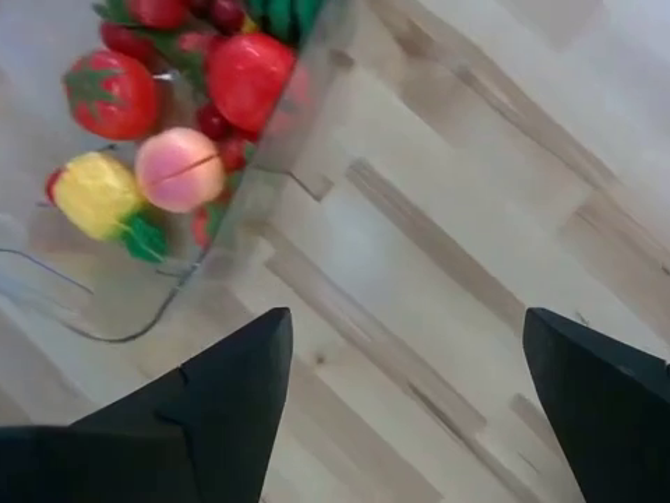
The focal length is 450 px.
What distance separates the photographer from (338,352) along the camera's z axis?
31.4 centimetres

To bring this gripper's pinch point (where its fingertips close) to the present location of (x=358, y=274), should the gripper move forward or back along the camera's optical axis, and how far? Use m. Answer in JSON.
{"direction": "forward", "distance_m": 0.202}

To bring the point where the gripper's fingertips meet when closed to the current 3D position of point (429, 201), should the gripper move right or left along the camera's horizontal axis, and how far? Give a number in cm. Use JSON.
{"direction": "right", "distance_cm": 4.2}

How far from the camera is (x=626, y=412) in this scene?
0.07 meters

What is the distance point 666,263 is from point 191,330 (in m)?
0.32

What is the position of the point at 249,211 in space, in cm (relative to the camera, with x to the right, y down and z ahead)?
(-5.8, -2.8, 32.2)

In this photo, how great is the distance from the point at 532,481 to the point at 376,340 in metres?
0.14

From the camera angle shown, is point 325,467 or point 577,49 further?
point 325,467

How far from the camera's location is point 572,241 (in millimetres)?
281

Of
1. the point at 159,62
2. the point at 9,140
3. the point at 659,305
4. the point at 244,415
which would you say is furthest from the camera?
the point at 9,140

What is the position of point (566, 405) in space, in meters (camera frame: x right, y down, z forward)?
(0.046, 0.031, 0.087)

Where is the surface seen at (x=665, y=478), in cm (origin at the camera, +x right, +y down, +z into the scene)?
(4.8, 3.3, 6.1)

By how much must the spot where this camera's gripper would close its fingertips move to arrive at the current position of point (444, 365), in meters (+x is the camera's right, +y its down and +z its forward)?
(0.053, 0.058, 0.192)

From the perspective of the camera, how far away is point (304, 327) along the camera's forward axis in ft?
1.04

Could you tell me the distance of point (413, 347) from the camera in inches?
11.95

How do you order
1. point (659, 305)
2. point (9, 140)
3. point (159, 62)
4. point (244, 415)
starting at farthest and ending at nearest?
1. point (9, 140)
2. point (159, 62)
3. point (659, 305)
4. point (244, 415)

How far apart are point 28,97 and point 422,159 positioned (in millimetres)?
290

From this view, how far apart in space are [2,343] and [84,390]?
74 millimetres

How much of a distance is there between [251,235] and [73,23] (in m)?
0.20

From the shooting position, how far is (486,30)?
28.7 cm

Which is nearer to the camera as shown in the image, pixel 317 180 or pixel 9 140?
pixel 317 180

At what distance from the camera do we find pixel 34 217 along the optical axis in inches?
13.93

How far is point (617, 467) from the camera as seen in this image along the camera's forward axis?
7.2 centimetres

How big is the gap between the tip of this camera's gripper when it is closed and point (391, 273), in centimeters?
19.8

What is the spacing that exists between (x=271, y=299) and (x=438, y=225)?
0.13m

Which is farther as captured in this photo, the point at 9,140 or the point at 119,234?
the point at 9,140

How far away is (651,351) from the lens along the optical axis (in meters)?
0.27
